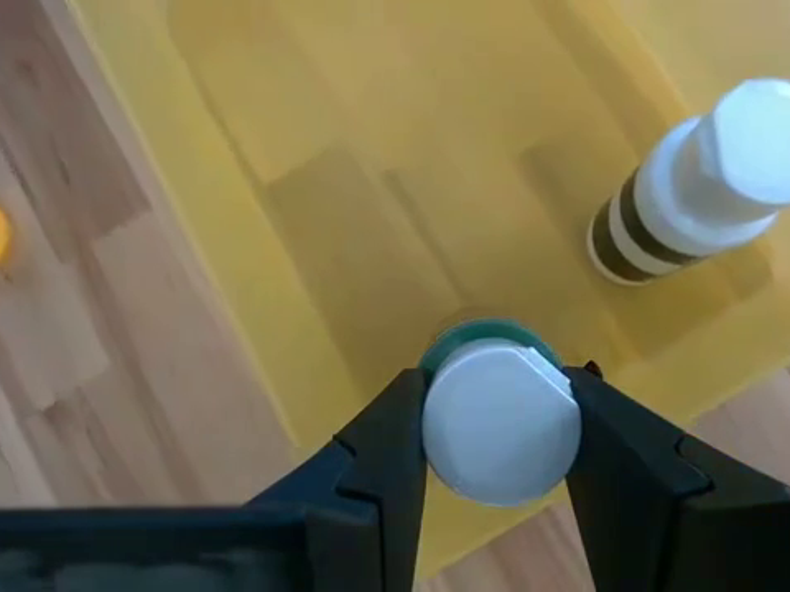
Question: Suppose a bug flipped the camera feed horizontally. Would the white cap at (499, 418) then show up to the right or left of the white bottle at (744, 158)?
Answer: right

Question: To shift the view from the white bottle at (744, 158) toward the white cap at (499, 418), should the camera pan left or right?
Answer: left

